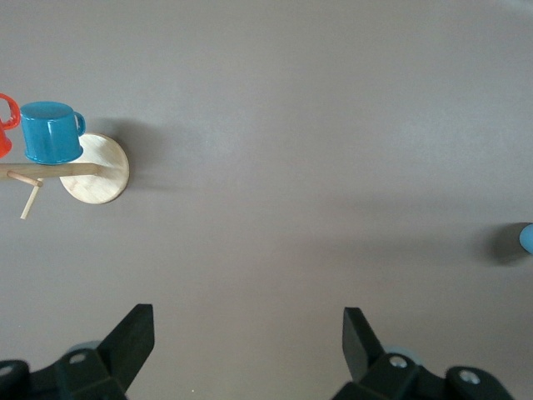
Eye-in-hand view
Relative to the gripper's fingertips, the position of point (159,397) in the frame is lower.
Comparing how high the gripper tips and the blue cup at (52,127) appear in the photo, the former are lower.
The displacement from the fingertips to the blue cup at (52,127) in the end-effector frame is 287mm to the left, 143mm up and 288mm forward.
